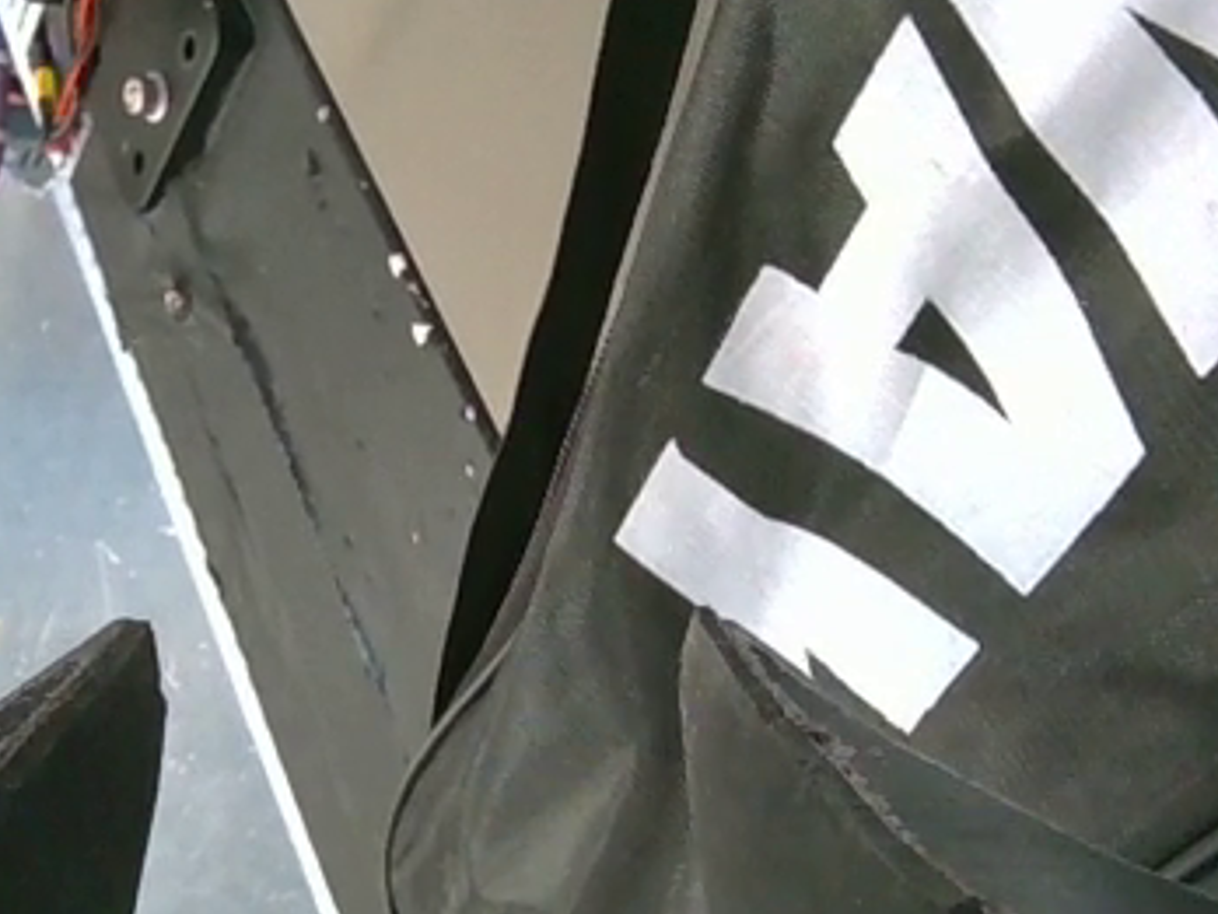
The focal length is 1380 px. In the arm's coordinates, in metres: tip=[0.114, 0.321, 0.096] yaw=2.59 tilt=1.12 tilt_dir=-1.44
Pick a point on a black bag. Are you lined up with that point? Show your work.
Black bag: pixel (1083, 365)
Spot straight below the gripper: (779, 588)
Error right in the image ~ 0.036 m
Error up in the image ~ 0.031 m
Image right, in the arm's axes = (cos(yaw), sin(yaw)) = (cos(2.59), sin(2.59)) = (-0.852, 0.524)
Image up, in the arm's axes = (-sin(yaw), cos(yaw)) = (-0.524, -0.852)
Move = error right * image right + error up * image up = 0.036 * (-0.852, 0.524) + 0.031 * (-0.524, -0.852) = (-0.047, -0.008) m
Target = tip + move = (0.114, 0.321) + (-0.047, -0.008) = (0.067, 0.313) m
Length of the move = sqrt((-0.047)**2 + (-0.008)**2) = 0.048 m
Lined up (within 0.02 m)? 0.048 >= 0.02, so no
